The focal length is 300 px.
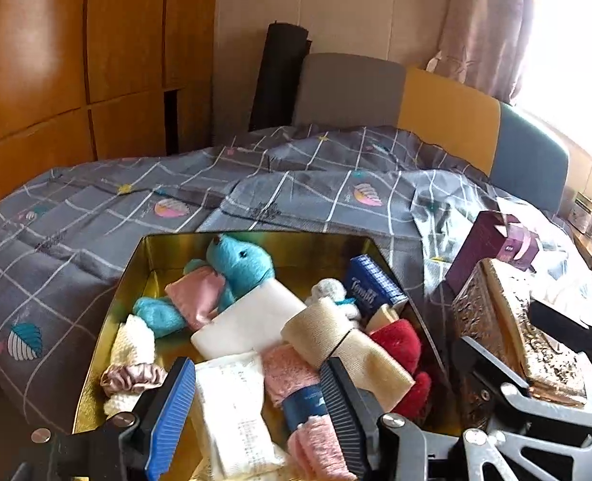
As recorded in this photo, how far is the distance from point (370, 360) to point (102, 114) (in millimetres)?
1005

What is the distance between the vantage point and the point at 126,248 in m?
0.372

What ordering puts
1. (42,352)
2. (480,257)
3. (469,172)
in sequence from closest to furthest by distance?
(42,352) < (480,257) < (469,172)

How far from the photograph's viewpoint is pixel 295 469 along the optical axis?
0.505 feet

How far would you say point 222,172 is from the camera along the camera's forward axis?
2.029 ft

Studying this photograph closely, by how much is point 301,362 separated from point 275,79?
1143 millimetres

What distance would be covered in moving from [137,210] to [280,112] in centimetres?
83.1

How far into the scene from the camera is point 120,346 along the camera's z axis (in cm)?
20.2

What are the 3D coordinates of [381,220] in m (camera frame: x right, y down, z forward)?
(0.157, -0.040, 0.522)

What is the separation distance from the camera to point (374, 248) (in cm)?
34.7

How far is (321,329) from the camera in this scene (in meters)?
0.217

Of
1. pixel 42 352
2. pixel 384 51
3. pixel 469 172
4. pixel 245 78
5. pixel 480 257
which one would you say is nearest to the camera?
pixel 42 352

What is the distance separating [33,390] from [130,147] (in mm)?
963

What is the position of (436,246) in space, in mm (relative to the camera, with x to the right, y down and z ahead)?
(251, 3, 481)

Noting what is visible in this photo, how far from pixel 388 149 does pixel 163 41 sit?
92.7 cm

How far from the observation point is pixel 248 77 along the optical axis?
1.272 m

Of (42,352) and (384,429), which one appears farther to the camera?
(42,352)

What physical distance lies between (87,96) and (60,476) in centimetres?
98.4

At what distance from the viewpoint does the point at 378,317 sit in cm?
25.7

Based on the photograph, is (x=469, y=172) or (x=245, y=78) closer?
(x=469, y=172)

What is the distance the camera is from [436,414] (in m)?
0.193

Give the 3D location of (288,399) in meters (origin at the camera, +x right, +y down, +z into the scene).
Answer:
(-0.003, 0.113, 0.188)
